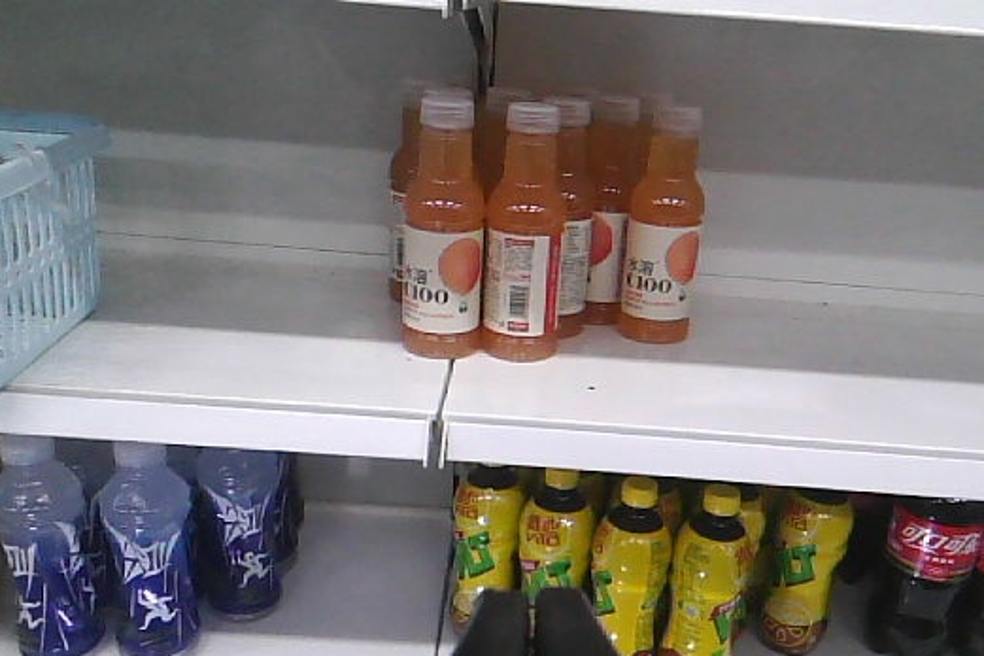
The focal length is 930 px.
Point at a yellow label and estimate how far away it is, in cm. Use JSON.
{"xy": [629, 568], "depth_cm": 79.5}
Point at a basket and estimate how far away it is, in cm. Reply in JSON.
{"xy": [12, 246], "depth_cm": 63.2}
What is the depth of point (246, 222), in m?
0.954
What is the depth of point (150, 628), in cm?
82.3
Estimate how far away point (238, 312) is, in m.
0.821
